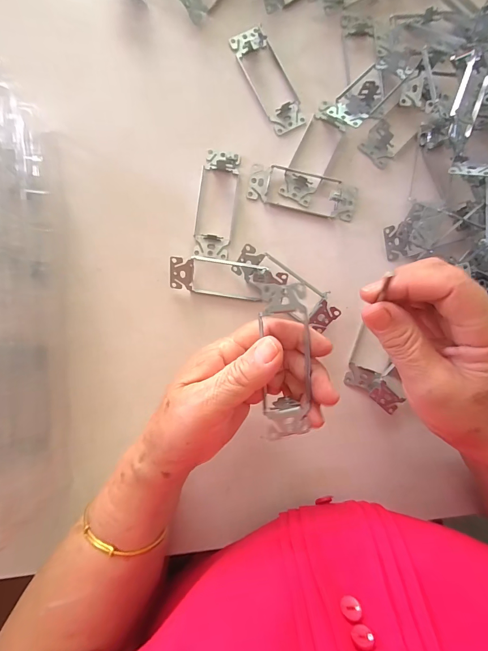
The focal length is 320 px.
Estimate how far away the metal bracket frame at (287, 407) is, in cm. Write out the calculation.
Opposite edges: (282, 285), (289, 436)
True size: about 10.8 cm
Size in the image = sqrt((289 - 282)^2 + (436 - 285)^2) = 151 px
Depth = focal length * true size / size in the image = 320 * 10.8 / 151 = 22.9 cm
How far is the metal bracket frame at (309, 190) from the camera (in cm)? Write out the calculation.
Opposite edges: (249, 179), (356, 204)
True size: about 10.6 cm
Size in the image = sqrt((356 - 249)^2 + (204 - 179)^2) = 110 px
Depth = focal length * true size / size in the image = 320 * 10.6 / 110 = 30.8 cm
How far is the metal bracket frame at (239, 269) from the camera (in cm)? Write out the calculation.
Opposite edges: (169, 277), (289, 277)
True size: about 11.3 cm
Size in the image = 289 - 169 = 120 px
Depth = focal length * true size / size in the image = 320 * 11.3 / 120 = 30.1 cm
